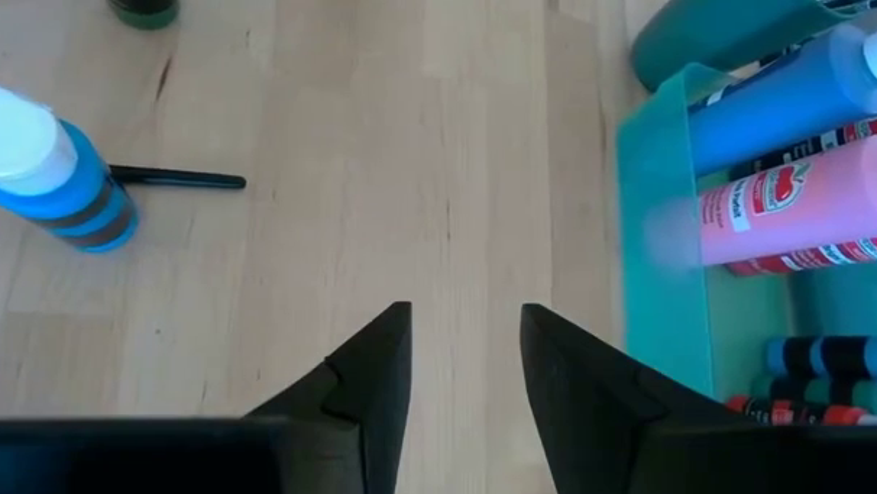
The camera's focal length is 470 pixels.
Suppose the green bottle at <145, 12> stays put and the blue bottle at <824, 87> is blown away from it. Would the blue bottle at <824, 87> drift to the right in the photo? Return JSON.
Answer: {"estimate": "yes"}
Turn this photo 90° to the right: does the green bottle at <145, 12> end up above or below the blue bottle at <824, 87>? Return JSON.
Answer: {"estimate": "above"}
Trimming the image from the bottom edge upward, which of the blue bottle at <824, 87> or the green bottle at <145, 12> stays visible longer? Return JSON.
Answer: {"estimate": "the green bottle"}
